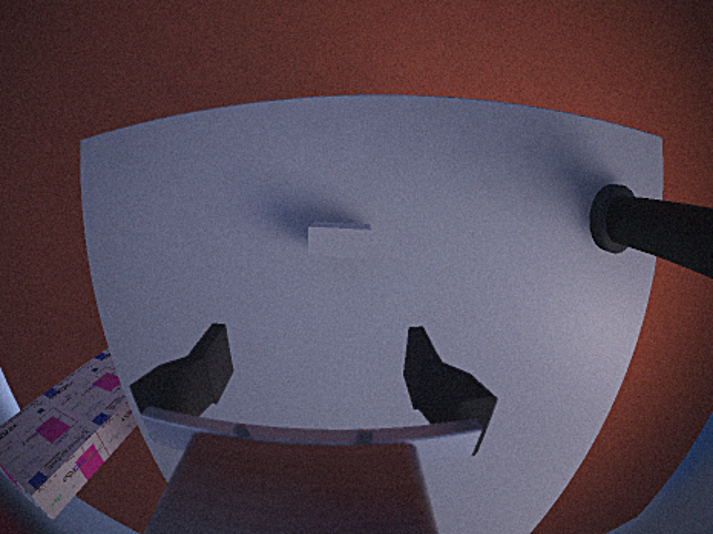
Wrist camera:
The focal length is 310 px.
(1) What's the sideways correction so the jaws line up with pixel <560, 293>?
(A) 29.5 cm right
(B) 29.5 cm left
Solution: (A) 29.5 cm right
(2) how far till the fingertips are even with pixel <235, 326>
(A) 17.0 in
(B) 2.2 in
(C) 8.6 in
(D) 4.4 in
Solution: (C) 8.6 in
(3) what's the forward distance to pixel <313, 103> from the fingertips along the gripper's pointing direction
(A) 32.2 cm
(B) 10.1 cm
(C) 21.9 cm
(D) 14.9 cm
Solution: (C) 21.9 cm
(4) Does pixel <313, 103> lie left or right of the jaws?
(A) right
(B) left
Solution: (B) left
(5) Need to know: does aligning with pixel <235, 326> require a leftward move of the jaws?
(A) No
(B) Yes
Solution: (B) Yes
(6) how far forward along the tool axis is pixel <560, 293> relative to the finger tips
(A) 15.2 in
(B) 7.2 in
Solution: (B) 7.2 in
